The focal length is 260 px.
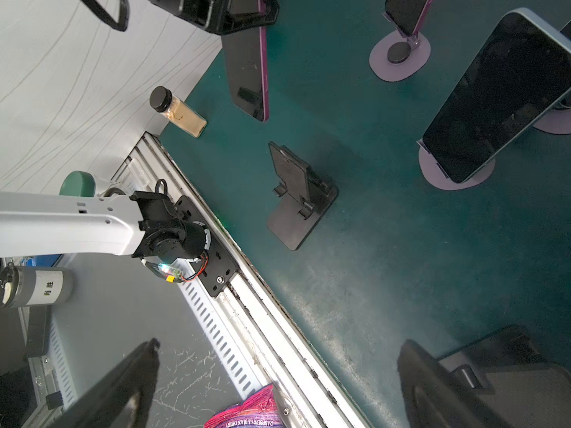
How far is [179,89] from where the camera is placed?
60.5 centimetres

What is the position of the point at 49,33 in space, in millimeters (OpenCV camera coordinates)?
(-395, -281, 409)

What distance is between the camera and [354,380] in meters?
0.345

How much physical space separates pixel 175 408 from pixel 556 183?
2.018 ft

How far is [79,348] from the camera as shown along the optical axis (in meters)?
0.552

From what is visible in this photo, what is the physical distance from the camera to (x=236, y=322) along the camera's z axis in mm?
421

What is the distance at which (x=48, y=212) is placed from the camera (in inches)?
9.91

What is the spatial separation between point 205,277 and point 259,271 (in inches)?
4.13

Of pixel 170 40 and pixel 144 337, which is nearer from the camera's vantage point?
pixel 144 337

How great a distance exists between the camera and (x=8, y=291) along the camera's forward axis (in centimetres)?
50.3

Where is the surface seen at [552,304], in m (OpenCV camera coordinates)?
(0.286, 0.091, 0.290)

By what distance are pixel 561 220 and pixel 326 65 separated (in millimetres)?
385

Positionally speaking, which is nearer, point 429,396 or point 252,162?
point 429,396

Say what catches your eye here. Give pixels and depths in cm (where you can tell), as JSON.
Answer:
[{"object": "worktop", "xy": [415, 274], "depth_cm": 34.4}, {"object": "stand", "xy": [298, 198]}]

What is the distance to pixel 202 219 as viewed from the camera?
19.04 inches

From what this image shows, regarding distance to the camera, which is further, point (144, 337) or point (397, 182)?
point (144, 337)

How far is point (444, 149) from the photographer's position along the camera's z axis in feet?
0.986

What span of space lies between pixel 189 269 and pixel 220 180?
171mm
